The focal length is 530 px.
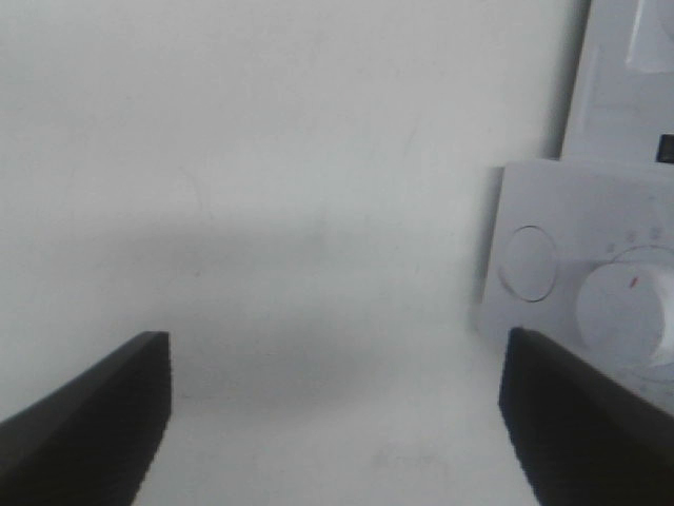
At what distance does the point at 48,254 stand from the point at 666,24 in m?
0.25

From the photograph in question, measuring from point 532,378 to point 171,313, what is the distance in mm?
175

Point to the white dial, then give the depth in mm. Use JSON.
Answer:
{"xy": [631, 310], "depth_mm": 185}

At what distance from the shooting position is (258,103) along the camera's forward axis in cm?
23.2

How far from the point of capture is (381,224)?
0.27 m

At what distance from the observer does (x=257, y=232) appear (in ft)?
0.80

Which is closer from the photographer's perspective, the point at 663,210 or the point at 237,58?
the point at 663,210

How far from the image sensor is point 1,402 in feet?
0.72

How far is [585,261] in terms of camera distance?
22.3 centimetres

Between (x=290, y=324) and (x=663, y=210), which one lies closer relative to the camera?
(x=663, y=210)

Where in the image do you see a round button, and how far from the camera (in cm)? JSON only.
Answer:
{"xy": [528, 263], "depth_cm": 25.4}

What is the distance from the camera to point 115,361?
9.9 centimetres

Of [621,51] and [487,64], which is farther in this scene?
[487,64]

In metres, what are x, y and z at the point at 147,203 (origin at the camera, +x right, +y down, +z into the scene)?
(-0.080, -0.012, 0.224)

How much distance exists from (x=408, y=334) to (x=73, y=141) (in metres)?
0.19

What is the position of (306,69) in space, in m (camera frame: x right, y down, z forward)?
(-0.013, -0.073, 0.236)

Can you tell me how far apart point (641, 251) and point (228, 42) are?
183mm

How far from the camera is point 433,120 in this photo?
0.867ft

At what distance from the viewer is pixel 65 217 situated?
8.42 inches
